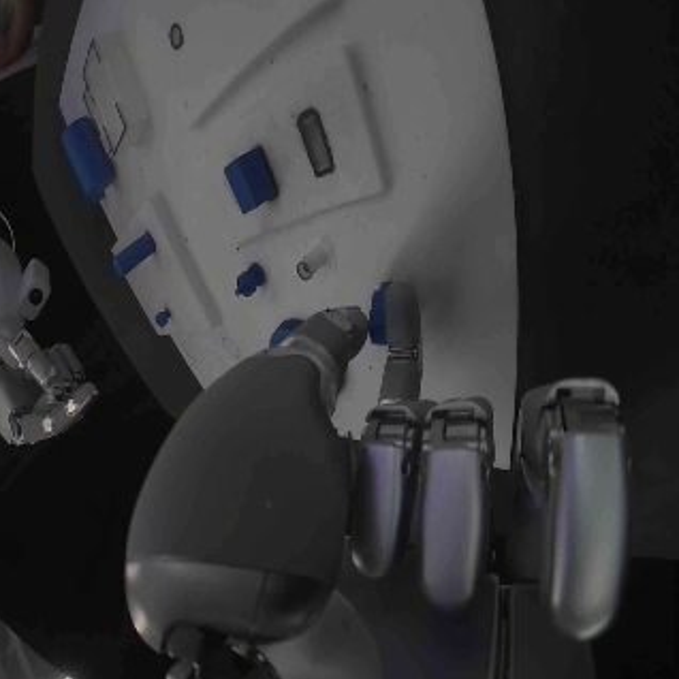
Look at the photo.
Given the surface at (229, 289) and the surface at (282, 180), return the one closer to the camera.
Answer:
the surface at (282, 180)
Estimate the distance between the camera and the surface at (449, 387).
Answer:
roughly 16.4 cm
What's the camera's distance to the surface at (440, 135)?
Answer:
roughly 10.0 cm
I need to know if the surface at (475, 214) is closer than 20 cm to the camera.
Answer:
yep
